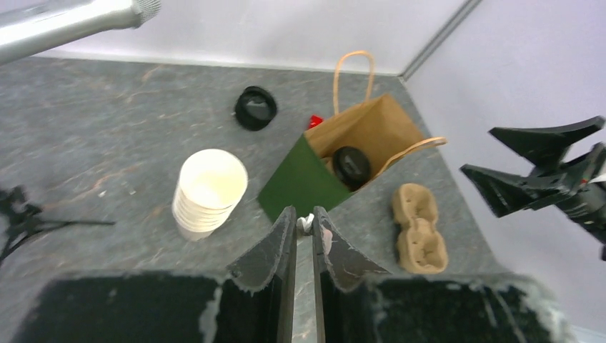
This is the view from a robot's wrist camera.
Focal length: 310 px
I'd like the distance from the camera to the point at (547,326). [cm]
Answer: Roughly 3.0 cm
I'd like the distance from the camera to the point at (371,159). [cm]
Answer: Roughly 65.2 cm
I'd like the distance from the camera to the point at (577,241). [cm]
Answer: Roughly 73.2 cm
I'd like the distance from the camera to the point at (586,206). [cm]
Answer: Roughly 35.3 cm
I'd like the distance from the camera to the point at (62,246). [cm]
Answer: Roughly 49.4 cm
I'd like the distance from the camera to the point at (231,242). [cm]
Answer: Roughly 60.2 cm
